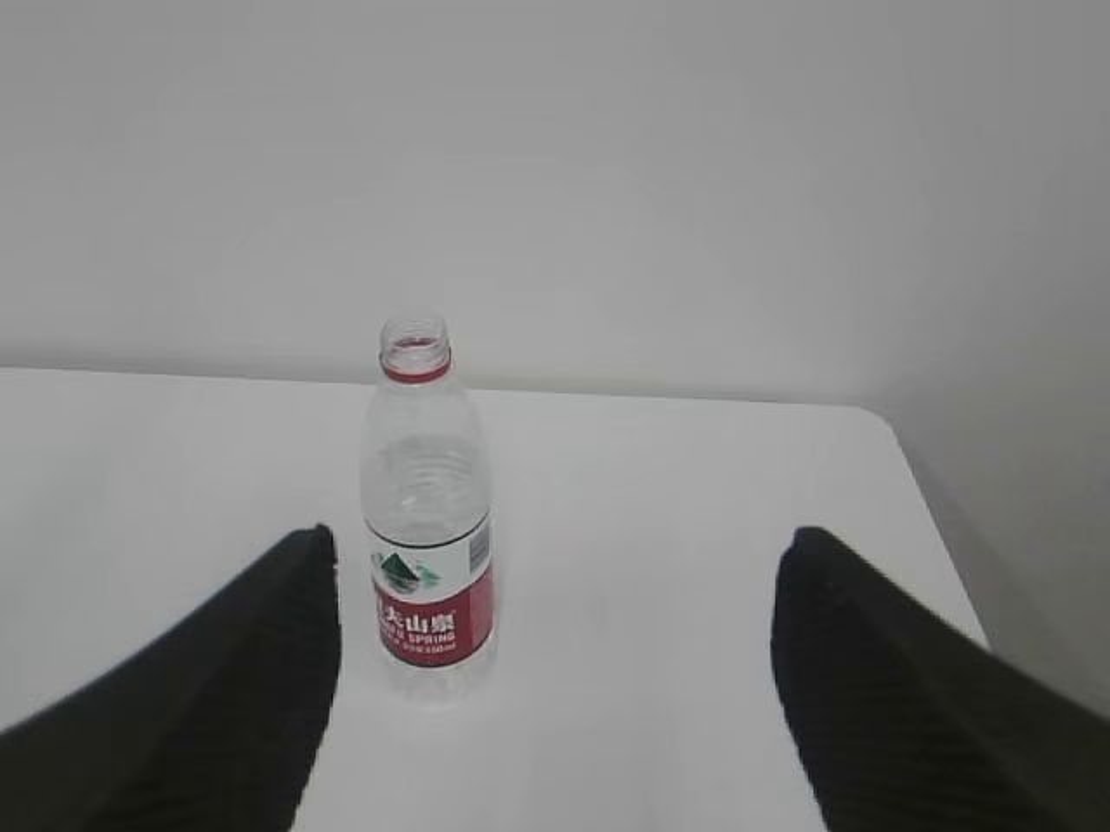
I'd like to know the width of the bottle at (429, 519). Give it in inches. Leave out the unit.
2.3
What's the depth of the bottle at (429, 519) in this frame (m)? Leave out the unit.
0.394
